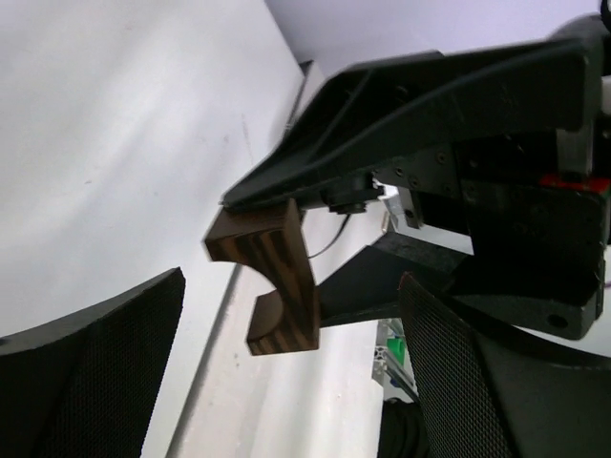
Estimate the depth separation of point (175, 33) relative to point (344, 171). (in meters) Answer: 0.278 m farther.
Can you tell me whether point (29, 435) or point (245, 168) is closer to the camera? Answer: Point (29, 435) is nearer the lens.
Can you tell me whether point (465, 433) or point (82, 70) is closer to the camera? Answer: That's point (465, 433).
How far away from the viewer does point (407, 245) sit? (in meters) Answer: Around 0.194 m.
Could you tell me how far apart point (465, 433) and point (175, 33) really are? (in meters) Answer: About 0.454 m, straight-line.
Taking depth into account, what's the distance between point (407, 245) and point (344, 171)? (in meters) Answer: That's roughly 0.081 m.
